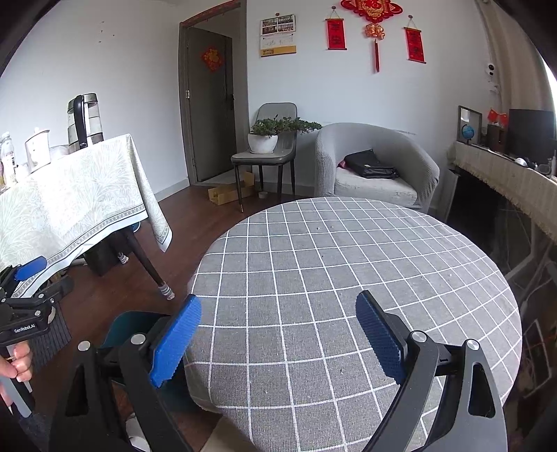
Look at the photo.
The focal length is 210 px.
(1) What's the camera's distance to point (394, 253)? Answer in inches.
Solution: 11.2 in
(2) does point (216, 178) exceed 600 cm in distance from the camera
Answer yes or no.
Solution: No
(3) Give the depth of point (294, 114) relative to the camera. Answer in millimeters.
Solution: 1476 mm
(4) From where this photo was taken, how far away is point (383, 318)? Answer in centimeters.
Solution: 8.2 cm
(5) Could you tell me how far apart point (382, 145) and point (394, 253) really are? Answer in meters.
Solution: 1.327 m
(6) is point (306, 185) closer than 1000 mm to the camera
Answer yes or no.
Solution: No
